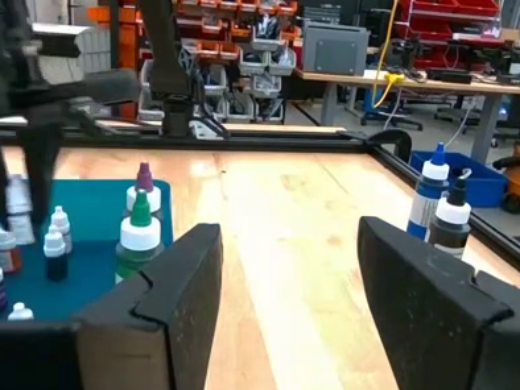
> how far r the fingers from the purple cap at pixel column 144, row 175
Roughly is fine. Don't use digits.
two hundred forty-four millimetres
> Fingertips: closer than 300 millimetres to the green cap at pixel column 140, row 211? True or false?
true
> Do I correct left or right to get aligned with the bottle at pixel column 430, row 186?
right
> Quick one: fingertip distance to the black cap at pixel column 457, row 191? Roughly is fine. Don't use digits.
three hundred twenty-six millimetres
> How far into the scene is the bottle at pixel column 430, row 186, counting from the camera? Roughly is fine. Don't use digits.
four hundred eighty-five millimetres
